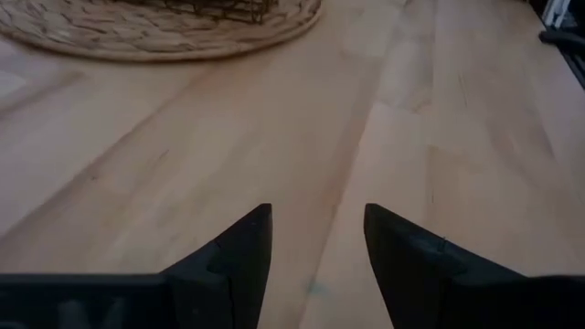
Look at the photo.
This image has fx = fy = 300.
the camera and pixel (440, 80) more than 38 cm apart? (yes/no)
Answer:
No
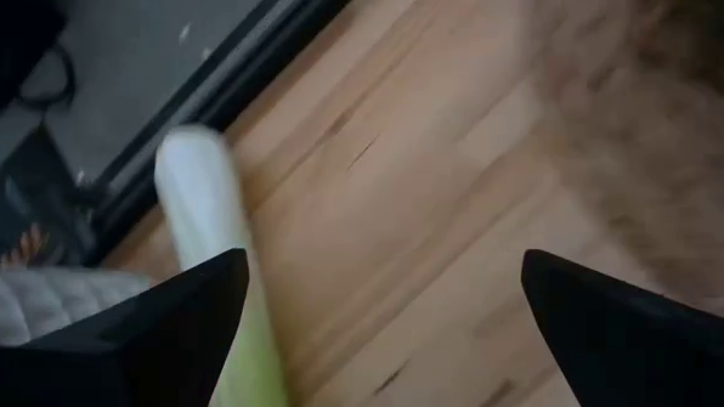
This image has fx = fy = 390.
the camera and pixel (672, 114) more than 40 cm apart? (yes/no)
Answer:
No
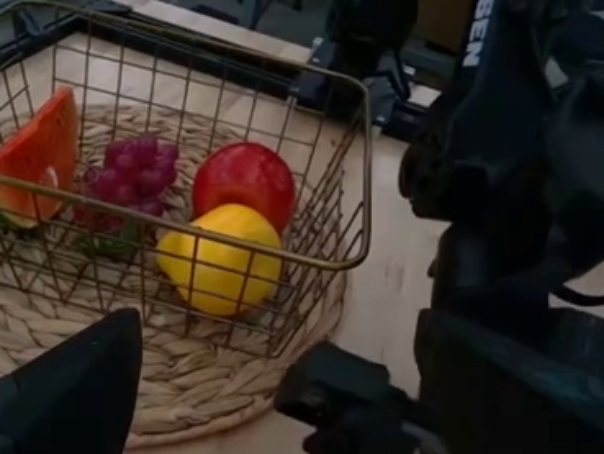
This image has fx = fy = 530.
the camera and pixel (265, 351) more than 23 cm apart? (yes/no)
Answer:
Yes
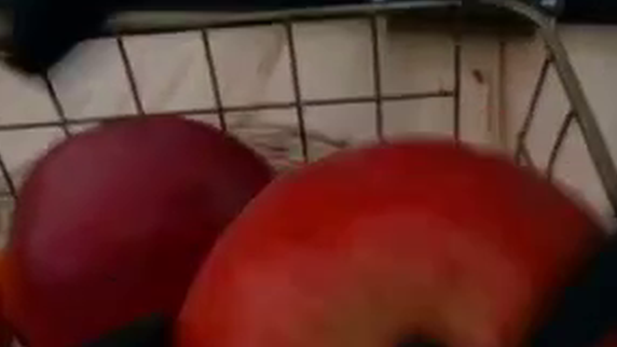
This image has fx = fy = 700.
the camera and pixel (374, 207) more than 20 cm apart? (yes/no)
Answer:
No
